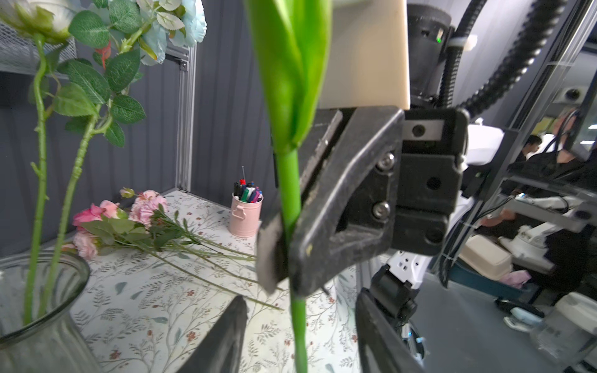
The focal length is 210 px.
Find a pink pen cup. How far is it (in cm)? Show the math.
Pixel: (243, 227)
Edge pixels: (242, 237), (247, 202)
Apparent size = √((247 - 242)² + (237 - 202)²) = 35 px
Actual size ≈ 11.1 cm
Distance from the camera = focal length · actual size / apparent size = 210 · 11.1 / 35 = 66.6 cm
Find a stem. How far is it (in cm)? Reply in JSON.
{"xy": [77, 168], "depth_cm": 22.1}
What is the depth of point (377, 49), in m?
0.09
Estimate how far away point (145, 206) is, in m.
0.54
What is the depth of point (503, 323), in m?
0.60
